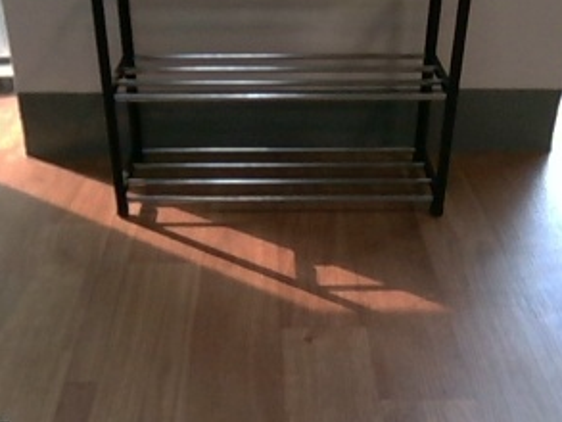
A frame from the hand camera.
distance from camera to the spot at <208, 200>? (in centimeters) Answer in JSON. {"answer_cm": 127.4}
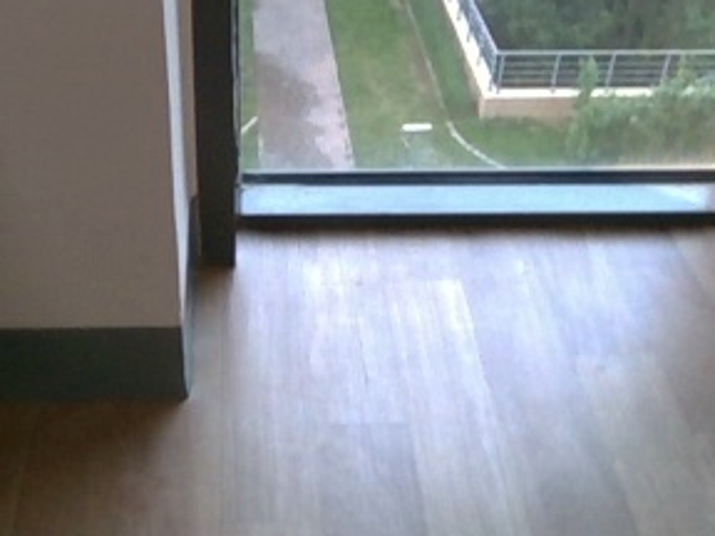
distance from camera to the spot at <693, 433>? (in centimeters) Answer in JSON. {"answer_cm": 119.4}
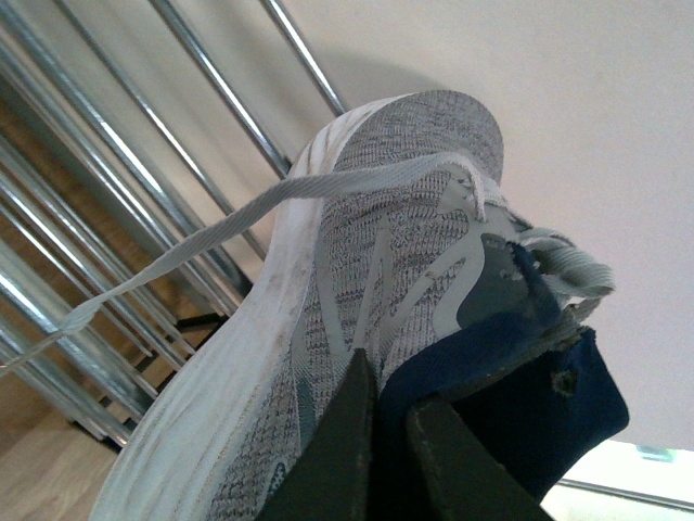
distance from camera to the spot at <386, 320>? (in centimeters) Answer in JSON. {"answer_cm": 9.9}
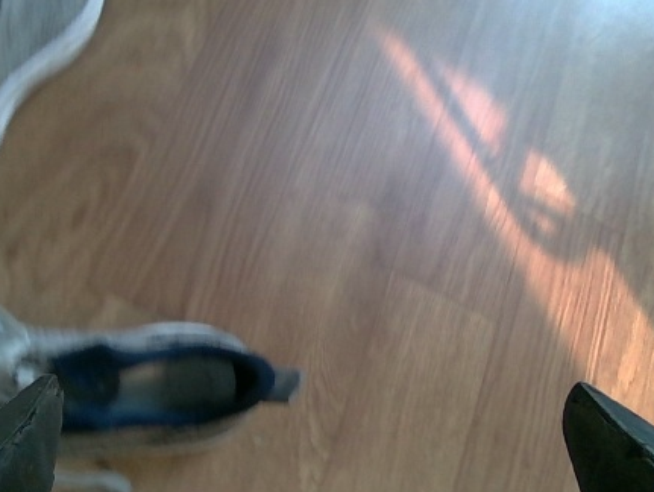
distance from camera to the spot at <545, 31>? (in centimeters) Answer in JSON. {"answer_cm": 64.2}
